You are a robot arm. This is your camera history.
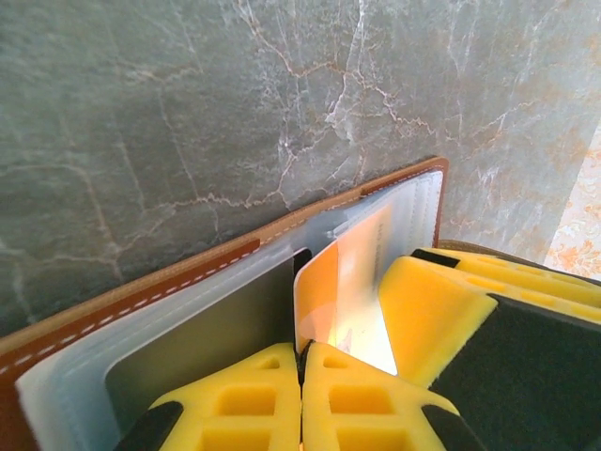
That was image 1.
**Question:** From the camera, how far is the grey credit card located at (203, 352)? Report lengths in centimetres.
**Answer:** 7.6 centimetres

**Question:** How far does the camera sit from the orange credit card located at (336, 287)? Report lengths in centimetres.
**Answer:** 10.5 centimetres

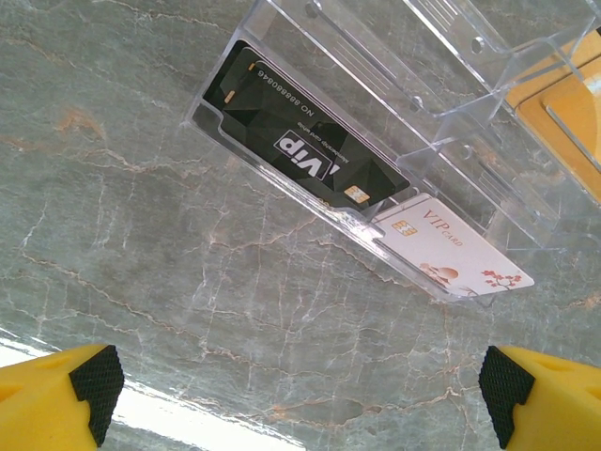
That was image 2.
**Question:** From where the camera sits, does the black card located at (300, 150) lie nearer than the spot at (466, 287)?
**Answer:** yes

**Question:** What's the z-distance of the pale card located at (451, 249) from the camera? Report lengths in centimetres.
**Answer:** 19.6 centimetres

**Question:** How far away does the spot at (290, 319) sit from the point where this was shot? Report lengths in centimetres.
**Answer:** 20.7 centimetres

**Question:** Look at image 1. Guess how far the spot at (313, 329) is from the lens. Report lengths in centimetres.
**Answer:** 9.7 centimetres

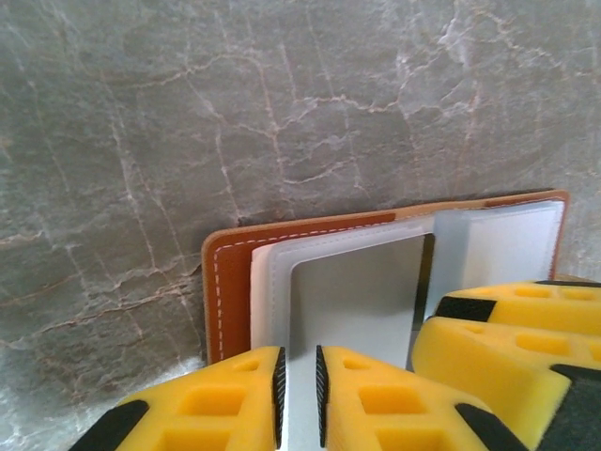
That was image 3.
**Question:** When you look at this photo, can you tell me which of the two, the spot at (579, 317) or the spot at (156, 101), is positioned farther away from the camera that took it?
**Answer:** the spot at (579, 317)

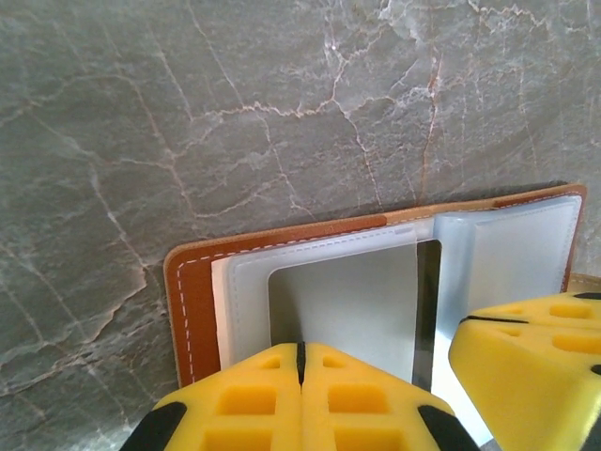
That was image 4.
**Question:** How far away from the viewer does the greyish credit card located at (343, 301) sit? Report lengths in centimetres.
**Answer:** 10.0 centimetres

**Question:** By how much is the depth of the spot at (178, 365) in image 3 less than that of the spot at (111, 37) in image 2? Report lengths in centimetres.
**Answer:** 6.9 centimetres

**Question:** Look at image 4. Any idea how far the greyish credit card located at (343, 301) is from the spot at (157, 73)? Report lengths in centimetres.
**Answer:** 7.0 centimetres

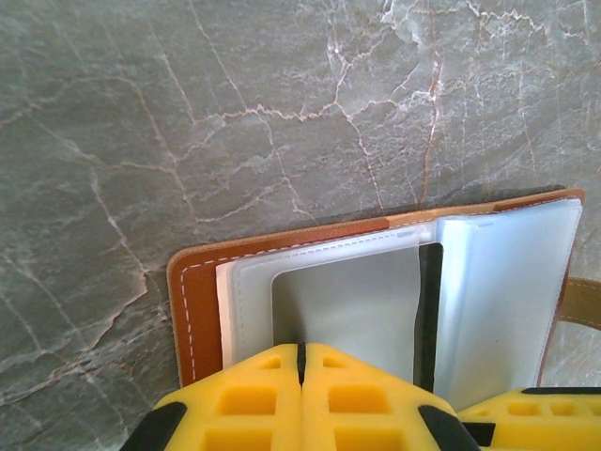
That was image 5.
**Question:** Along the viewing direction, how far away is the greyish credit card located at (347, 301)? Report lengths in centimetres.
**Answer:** 10.0 centimetres

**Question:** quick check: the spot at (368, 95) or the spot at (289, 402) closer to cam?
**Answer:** the spot at (289, 402)

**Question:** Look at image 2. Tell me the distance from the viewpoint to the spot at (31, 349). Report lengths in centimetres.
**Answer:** 16.4 centimetres

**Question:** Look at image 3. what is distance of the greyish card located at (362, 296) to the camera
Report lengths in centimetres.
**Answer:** 10.8 centimetres

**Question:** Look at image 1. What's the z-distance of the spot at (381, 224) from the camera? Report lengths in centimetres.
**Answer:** 12.2 centimetres

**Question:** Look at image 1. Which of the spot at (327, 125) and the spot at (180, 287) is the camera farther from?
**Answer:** the spot at (327, 125)

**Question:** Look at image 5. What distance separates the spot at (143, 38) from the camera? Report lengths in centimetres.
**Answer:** 6.5 centimetres

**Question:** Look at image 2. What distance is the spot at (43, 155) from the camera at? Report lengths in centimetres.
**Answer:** 16.0 centimetres

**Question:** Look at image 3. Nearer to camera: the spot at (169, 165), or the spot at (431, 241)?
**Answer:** the spot at (169, 165)

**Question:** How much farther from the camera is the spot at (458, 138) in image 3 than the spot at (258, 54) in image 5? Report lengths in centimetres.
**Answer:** 4.7 centimetres

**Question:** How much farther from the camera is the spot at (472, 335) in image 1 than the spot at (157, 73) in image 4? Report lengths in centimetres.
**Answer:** 2.0 centimetres

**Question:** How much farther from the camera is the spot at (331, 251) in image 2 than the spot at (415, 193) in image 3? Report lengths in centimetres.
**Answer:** 9.2 centimetres

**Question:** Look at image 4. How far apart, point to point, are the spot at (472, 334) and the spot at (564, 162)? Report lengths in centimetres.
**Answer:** 8.6 centimetres

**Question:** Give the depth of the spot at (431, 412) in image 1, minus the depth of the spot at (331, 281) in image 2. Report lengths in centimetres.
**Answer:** -15.3 centimetres

